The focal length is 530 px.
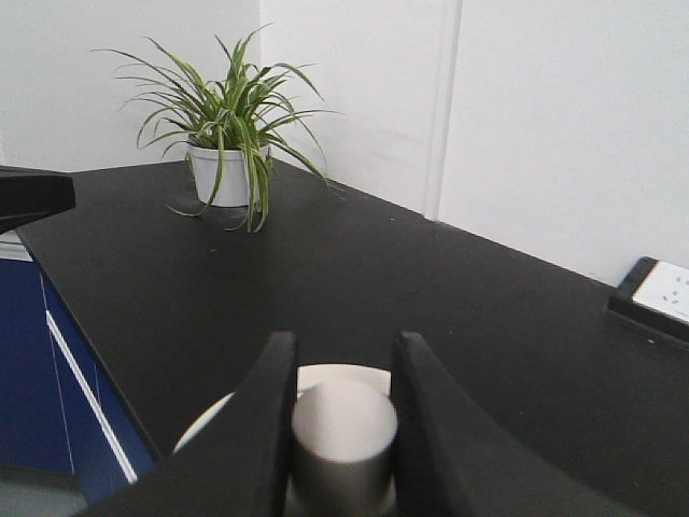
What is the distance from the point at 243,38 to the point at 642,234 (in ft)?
3.829

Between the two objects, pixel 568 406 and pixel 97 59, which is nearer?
pixel 568 406

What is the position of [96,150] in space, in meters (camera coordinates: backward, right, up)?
(-1.332, -0.632, 0.233)

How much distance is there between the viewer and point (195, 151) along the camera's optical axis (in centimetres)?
112.9

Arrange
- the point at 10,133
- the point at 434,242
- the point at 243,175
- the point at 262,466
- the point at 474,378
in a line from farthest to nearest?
1. the point at 10,133
2. the point at 243,175
3. the point at 434,242
4. the point at 474,378
5. the point at 262,466

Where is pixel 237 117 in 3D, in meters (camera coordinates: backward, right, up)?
(-1.072, -0.221, 0.255)

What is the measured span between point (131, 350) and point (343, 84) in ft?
2.943

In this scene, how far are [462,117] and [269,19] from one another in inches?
29.49

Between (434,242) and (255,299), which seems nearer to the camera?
(255,299)

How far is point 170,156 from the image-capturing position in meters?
1.468

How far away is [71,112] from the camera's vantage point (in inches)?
50.13

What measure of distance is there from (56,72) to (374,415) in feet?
4.538

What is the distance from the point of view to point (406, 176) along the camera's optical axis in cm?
122.1

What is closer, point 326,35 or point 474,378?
point 474,378

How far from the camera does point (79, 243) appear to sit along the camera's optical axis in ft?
3.084

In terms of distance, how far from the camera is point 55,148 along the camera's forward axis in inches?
50.16

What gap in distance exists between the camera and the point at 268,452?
76mm

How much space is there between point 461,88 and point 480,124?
0.085m

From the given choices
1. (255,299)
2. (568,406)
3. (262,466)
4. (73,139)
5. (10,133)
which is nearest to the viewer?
(262,466)

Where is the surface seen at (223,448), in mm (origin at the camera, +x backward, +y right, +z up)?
(-70, -16, -28)

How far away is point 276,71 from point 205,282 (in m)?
0.887

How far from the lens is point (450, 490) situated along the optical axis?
0.227 ft

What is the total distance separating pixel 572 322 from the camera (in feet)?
2.522
